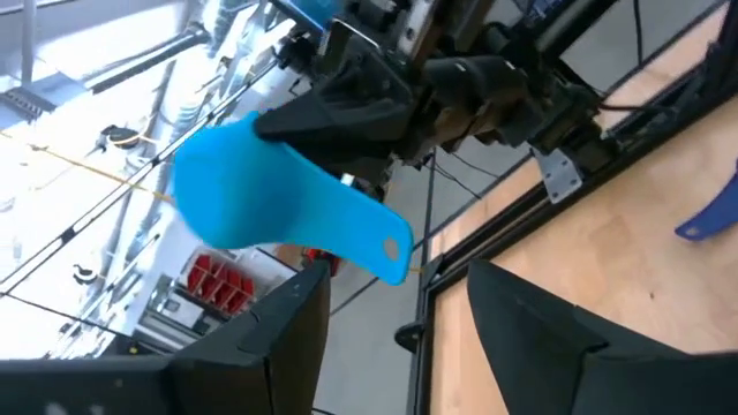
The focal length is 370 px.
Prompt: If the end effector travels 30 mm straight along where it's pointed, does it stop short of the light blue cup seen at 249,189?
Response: Yes

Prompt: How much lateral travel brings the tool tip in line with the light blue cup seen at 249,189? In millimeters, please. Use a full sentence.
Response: The left-right offset of the light blue cup seen at 249,189 with respect to the end effector is 68 mm left.

